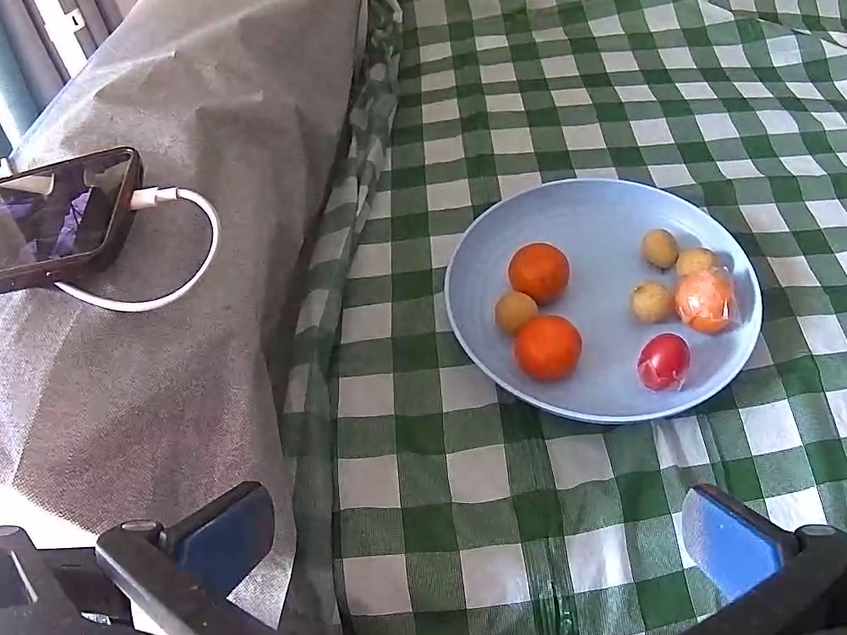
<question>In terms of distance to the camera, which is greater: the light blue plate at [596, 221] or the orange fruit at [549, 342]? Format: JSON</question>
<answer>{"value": "light blue plate"}</answer>
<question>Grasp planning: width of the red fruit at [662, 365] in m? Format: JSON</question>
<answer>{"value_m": 0.030}</answer>
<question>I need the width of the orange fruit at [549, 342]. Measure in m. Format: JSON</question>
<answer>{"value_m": 0.039}</answer>
